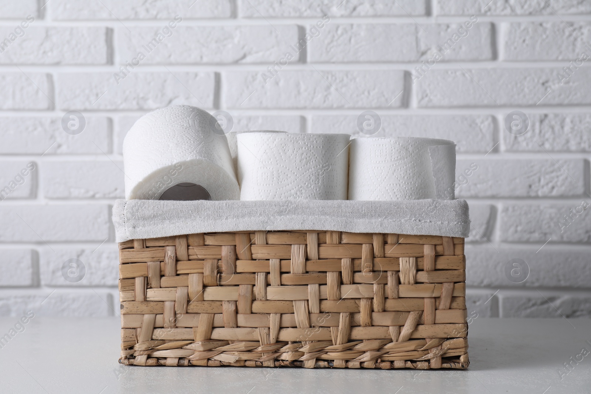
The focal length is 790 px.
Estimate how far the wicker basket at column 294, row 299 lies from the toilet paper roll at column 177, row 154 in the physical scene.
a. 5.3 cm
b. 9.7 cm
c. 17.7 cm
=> c
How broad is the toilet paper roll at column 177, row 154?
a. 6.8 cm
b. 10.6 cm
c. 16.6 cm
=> b
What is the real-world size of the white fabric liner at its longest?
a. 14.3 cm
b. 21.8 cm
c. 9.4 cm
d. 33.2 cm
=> d
